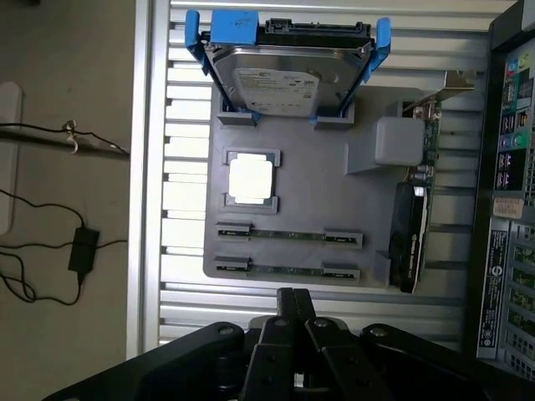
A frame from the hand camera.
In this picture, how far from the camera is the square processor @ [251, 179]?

Its depth is about 32.7 centimeters.

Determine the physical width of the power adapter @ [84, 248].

Around 9.4 centimeters across.

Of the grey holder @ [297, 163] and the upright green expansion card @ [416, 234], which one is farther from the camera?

The grey holder is deeper.

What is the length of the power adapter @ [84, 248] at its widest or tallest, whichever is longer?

About 18.6 centimeters.

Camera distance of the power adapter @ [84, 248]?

Its depth is about 125.0 centimeters.

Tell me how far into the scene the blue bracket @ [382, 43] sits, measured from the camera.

Looks like 17.7 centimeters.

